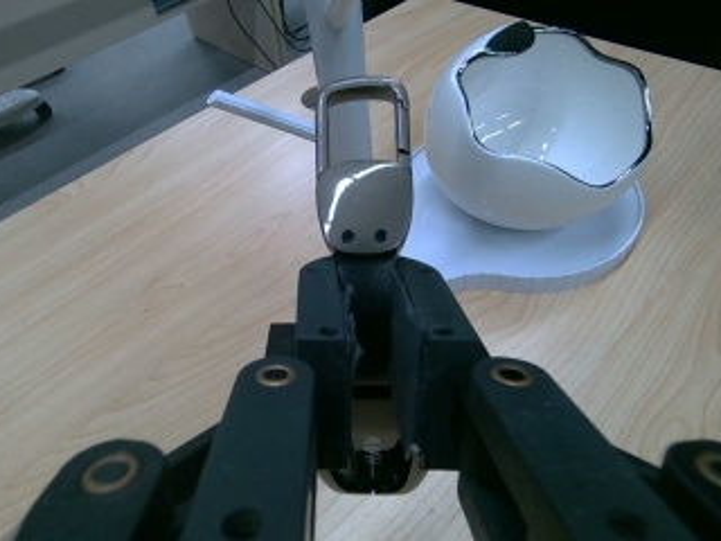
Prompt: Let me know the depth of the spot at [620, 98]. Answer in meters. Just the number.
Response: 0.33

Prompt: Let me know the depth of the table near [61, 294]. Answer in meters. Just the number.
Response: 0.34

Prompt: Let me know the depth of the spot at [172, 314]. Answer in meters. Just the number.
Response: 0.32

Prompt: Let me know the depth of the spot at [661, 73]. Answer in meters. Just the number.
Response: 0.48

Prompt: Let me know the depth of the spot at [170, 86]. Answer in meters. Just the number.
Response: 1.70

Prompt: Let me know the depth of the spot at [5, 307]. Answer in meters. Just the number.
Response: 0.33

